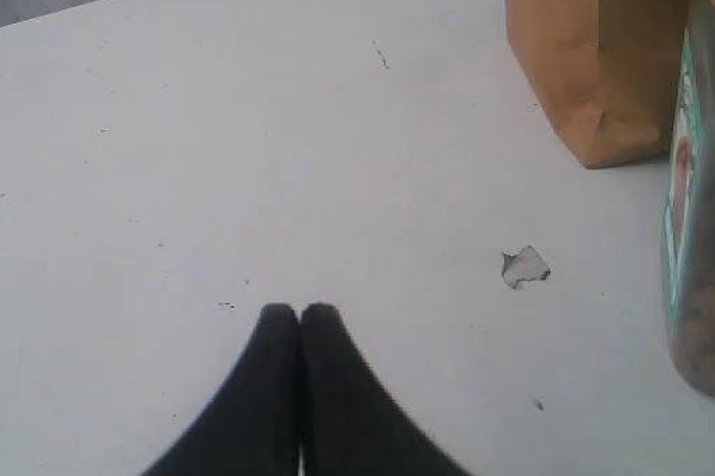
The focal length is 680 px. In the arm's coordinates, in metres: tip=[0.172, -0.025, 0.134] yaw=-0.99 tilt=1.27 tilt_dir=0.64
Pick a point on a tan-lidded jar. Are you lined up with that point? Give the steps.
Tan-lidded jar: at (700, 216)
Going straight down, the gripper lands: below the picture
Error right in the picture ≈ 0.107 m
Error up in the picture ≈ 0.072 m
Picture right, in the arm's axes = (cos(yaw), sin(yaw)) = (cos(-0.99), sin(-0.99)) = (0.549, -0.836)
Picture up, in the arm's axes = (-sin(yaw), cos(yaw)) = (0.836, 0.549)
Move = error right × picture right + error up × picture up = 0.107 × (0.549, -0.836) + 0.072 × (0.836, 0.549) = (0.119, -0.050) m
New position = tip + move = (0.172, -0.025) + (0.119, -0.050) = (0.291, -0.075) m
Distance to move = √(0.119² + (-0.050)²) = 0.129 m
Lined up (within 0.02 m)? 0.129 ≥ 0.02, so no
